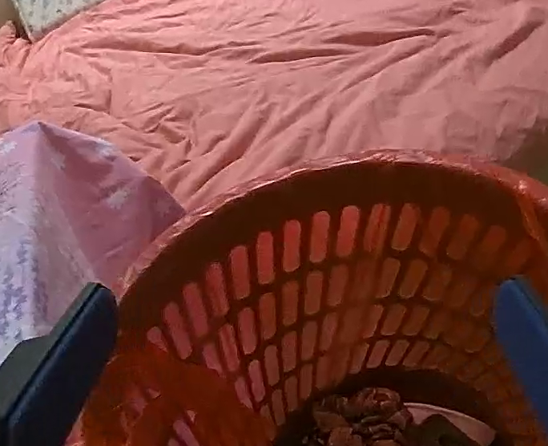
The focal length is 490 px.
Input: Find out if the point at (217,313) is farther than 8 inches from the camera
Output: Yes.
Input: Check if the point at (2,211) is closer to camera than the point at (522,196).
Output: No.
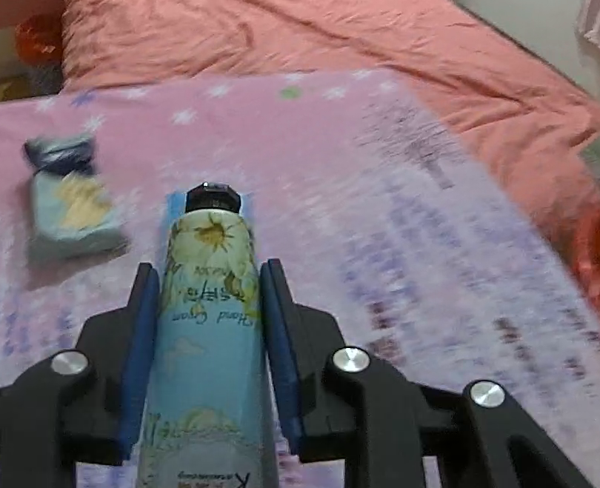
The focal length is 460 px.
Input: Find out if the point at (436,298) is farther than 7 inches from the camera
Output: Yes.
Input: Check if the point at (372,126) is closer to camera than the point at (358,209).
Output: No.
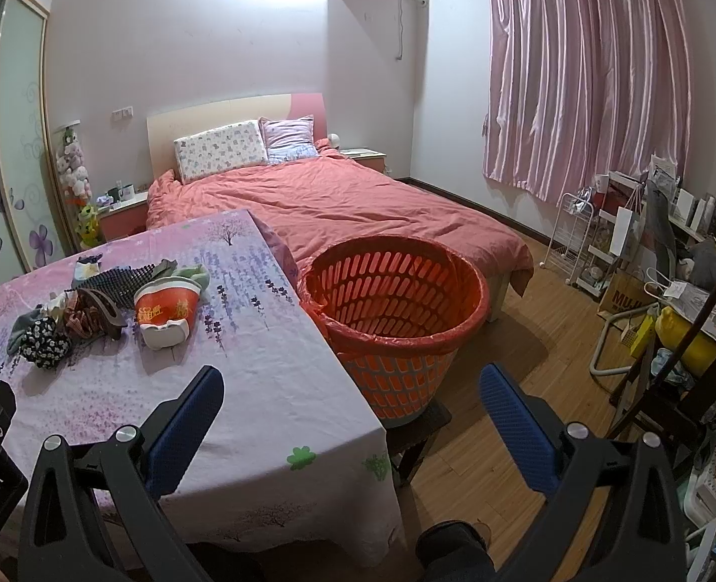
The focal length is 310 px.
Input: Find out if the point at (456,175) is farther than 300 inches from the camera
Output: No.
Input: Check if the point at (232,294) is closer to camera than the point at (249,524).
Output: No.
